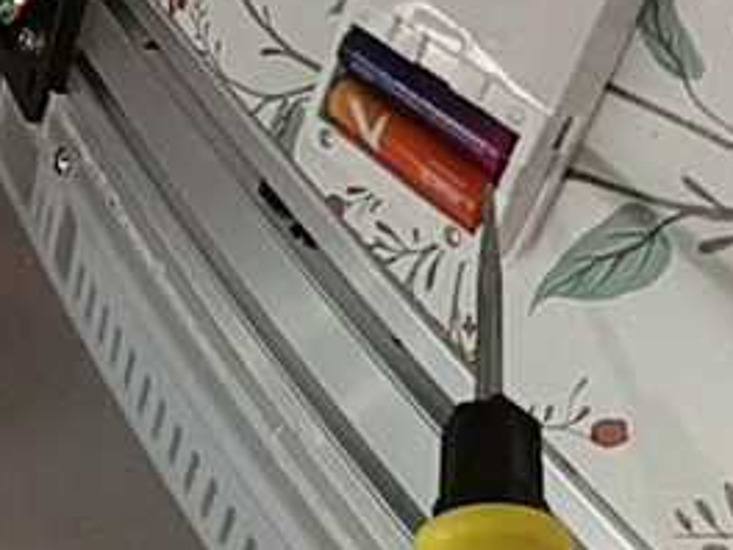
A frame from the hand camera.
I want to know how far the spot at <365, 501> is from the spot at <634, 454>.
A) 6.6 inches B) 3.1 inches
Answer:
B)
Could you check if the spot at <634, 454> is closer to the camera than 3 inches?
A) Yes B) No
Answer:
B)
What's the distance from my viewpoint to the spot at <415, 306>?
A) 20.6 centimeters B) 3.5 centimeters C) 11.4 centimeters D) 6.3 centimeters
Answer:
A)
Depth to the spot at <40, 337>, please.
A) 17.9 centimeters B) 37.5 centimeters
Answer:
B)
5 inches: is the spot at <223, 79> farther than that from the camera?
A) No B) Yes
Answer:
B)
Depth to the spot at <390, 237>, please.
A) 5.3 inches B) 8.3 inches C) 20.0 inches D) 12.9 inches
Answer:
B)
